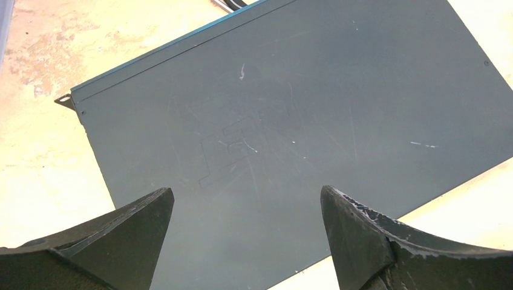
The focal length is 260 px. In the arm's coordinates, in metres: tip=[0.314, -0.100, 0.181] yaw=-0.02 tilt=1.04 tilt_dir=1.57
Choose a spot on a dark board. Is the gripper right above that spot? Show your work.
Dark board: at (342, 93)
Going straight down, the gripper lands at: (255, 196)
Error right in the picture: about 0.096 m
Error up in the picture: about 0.112 m
Picture right, in the arm's axes = (cos(yaw), sin(yaw)) = (cos(-0.02), sin(-0.02)) = (1.000, -0.020)
Picture up, in the arm's axes = (-sin(yaw), cos(yaw)) = (0.020, 1.000)
Move = error right * picture right + error up * picture up = 0.096 * (1.000, -0.020) + 0.112 * (0.020, 1.000) = (0.098, 0.110) m
Goal = tip + move = (0.314, -0.100) + (0.098, 0.110) = (0.412, 0.010) m
Length of the move = sqrt(0.098^2 + 0.110^2) = 0.147 m
Lined up (within 0.02 m)? 0.147 >= 0.02, so no
